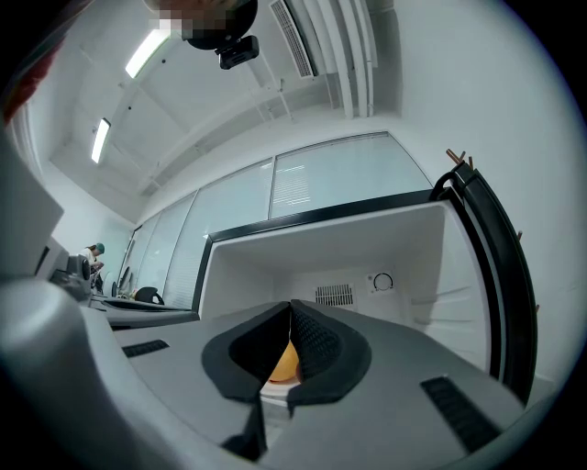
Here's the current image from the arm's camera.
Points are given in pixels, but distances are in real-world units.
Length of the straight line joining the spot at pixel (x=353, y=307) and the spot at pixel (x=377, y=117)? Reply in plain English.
The real-world distance between the spot at pixel (x=353, y=307) and the spot at pixel (x=377, y=117) is approximately 1.651 m.
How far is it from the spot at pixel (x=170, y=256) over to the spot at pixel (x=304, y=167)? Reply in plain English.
Going straight from the spot at pixel (x=170, y=256) to the spot at pixel (x=304, y=167) covers 1.564 m.
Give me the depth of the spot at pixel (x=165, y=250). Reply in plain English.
Looking through the camera, the spot at pixel (x=165, y=250) is about 1.245 m away.
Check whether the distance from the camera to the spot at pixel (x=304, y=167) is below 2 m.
yes
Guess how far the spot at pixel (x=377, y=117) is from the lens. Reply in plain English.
The camera's distance to the spot at pixel (x=377, y=117) comes out to 0.996 m.
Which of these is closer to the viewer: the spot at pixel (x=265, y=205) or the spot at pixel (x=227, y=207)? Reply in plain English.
Between the spot at pixel (x=265, y=205) and the spot at pixel (x=227, y=207), the one more in the foreground is the spot at pixel (x=265, y=205).
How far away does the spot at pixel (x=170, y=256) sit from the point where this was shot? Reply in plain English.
The camera's distance to the spot at pixel (x=170, y=256) comes out to 1.156 m.
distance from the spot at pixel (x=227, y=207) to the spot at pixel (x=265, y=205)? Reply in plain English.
Going straight from the spot at pixel (x=227, y=207) to the spot at pixel (x=265, y=205) covers 0.405 m.
